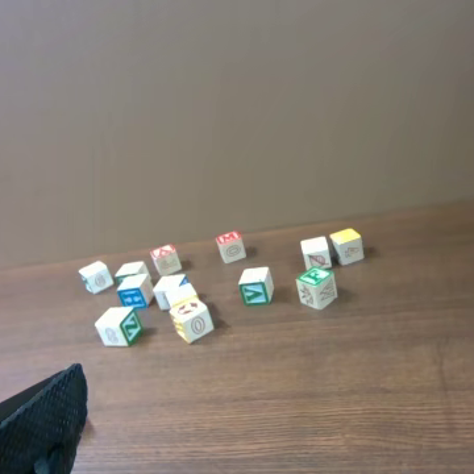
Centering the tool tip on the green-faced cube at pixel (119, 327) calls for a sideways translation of 178 millimeters left.
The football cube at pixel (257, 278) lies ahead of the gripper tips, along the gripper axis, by 331 millimeters.
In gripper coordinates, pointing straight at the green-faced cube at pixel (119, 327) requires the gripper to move down.
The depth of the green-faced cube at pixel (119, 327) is 434 millimeters.
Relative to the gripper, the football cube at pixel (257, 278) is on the left.
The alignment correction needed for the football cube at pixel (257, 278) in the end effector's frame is 40 millimeters left and 163 millimeters down.
